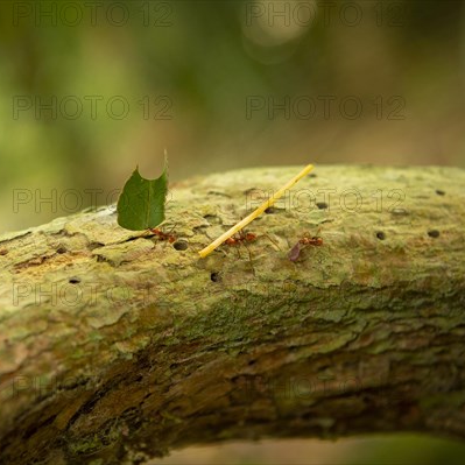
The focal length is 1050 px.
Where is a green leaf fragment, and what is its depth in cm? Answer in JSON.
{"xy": [142, 202], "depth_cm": 17.6}
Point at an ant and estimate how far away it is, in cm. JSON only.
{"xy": [247, 239], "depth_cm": 18.2}
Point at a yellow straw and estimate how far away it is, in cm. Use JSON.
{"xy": [254, 213], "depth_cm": 18.6}
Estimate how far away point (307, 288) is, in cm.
17.9
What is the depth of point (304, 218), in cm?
18.9
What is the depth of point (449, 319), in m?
0.188
